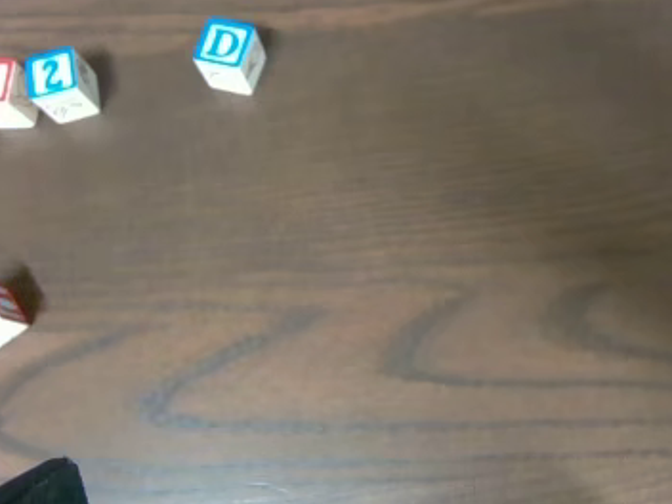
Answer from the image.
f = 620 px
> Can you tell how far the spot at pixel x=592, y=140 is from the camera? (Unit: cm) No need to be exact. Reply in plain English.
The photo places the spot at pixel x=592, y=140 at a depth of 36 cm.
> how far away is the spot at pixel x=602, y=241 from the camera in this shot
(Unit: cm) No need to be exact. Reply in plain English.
In camera coordinates, the spot at pixel x=602, y=241 has a depth of 34 cm.
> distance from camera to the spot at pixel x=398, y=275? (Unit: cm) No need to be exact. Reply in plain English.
The z-distance from the camera to the spot at pixel x=398, y=275 is 35 cm.
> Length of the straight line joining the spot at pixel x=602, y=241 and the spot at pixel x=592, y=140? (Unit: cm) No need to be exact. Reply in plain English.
Taking depth into account, the spot at pixel x=602, y=241 and the spot at pixel x=592, y=140 are 6 cm apart.
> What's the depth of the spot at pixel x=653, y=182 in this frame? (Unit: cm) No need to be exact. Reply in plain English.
The distance from the camera to the spot at pixel x=653, y=182 comes out to 35 cm.
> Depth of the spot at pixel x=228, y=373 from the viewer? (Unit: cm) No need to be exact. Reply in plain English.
Seen from the camera, the spot at pixel x=228, y=373 lies at a depth of 35 cm.
